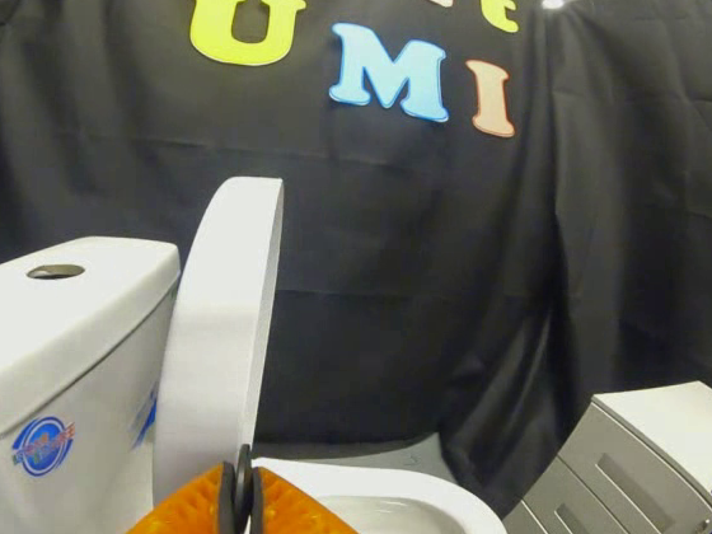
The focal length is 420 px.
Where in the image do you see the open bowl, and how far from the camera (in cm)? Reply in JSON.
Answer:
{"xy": [440, 529], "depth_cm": 42.7}

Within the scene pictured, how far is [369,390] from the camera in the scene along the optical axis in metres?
1.23

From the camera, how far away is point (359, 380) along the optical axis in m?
1.21

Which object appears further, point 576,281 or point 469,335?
point 469,335

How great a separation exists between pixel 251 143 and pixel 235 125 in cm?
6.9

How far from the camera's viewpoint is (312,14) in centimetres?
106.4

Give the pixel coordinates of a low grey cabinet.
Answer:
[619, 495]

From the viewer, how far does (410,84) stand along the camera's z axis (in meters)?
1.19

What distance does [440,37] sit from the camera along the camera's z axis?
1.23m

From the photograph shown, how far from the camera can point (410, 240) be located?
3.975 feet

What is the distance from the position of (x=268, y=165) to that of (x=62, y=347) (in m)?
0.95

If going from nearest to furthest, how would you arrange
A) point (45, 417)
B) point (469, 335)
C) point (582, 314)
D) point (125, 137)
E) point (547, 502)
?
point (45, 417)
point (547, 502)
point (125, 137)
point (582, 314)
point (469, 335)

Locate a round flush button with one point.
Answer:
(55, 271)

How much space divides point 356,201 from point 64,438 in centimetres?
103.9

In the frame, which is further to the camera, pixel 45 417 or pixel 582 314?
pixel 582 314

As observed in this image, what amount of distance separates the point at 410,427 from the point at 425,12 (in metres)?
1.65

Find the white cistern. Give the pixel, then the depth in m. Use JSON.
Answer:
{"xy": [17, 380], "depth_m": 0.126}

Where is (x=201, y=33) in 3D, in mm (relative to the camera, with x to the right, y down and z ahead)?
(-375, -768, 944)

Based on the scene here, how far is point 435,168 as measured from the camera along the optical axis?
1.23 meters

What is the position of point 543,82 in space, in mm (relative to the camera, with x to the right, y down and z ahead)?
(783, -815, 1360)

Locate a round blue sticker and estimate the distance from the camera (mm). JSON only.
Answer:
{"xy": [45, 446], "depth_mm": 141}

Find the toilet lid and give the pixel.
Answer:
(224, 329)

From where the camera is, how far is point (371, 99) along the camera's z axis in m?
1.14
